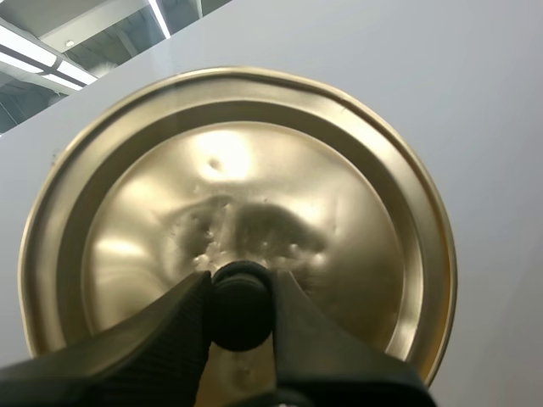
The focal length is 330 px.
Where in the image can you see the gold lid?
(237, 220)

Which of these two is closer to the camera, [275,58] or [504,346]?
[275,58]

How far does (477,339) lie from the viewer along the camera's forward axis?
44.8cm

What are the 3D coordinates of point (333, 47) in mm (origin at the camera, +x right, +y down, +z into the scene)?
(66, -186, 391)

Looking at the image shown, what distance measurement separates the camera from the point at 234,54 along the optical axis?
0.389 meters

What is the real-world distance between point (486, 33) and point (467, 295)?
33.0 centimetres

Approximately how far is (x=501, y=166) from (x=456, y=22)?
0.185 metres

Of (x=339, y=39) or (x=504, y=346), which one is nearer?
(x=339, y=39)

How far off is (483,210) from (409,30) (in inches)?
9.52

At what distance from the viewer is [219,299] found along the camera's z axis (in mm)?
118

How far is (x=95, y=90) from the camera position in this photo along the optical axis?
0.387 m

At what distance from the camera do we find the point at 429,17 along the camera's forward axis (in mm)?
392

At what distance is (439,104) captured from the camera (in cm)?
39.7

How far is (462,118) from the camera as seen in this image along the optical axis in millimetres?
397

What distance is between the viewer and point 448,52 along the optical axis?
0.394 metres

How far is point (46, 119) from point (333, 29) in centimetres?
35.7

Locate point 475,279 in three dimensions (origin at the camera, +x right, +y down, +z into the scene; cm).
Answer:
(26.0, 10.1, 42.9)
